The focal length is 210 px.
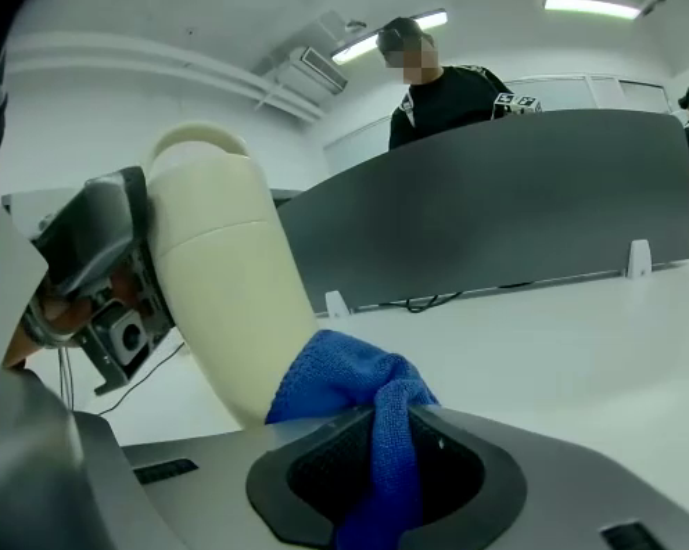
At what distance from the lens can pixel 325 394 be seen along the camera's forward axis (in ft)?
0.317

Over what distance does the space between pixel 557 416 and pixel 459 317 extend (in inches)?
7.62

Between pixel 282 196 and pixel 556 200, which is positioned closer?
pixel 556 200

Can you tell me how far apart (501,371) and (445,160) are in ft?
0.923

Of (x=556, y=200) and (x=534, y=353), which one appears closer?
(x=534, y=353)

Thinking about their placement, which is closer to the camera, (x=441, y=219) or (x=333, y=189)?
(x=441, y=219)

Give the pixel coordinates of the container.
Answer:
(219, 270)

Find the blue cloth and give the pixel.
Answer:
(394, 438)

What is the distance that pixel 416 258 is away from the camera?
1.106ft

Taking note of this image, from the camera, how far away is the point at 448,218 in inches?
11.24

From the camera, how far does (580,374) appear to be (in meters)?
0.092

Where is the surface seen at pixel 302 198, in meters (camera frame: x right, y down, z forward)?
(-0.082, -0.147, 0.406)

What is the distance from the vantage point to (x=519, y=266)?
25.0 centimetres

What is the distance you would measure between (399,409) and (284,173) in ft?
9.235

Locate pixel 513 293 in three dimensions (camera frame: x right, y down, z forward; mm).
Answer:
(264, 22, 262)

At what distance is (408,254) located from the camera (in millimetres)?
342

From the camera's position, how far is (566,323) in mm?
148

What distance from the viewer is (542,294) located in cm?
21.9

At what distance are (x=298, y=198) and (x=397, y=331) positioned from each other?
12.21 inches
